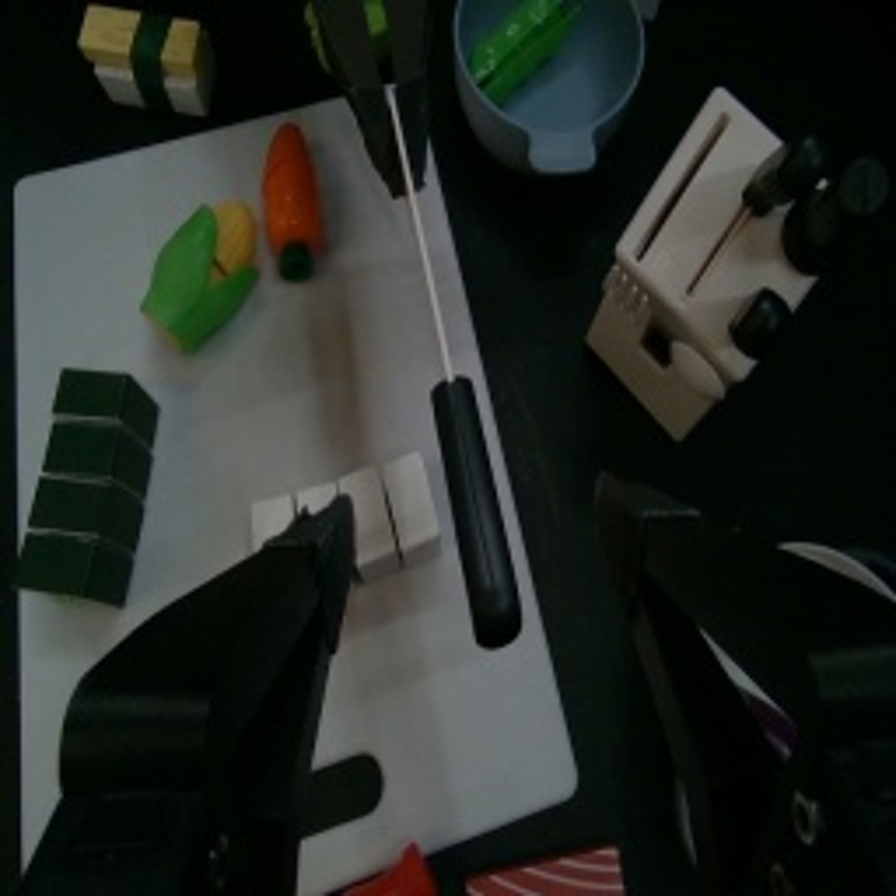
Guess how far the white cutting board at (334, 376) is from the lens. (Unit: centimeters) It's about 33.4 centimeters away.
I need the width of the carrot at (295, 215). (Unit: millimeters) Just about 32 millimeters.
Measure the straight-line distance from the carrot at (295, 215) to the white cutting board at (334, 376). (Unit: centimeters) ~7.7 centimeters
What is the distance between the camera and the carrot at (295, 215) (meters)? Somewhere near 0.332 meters.
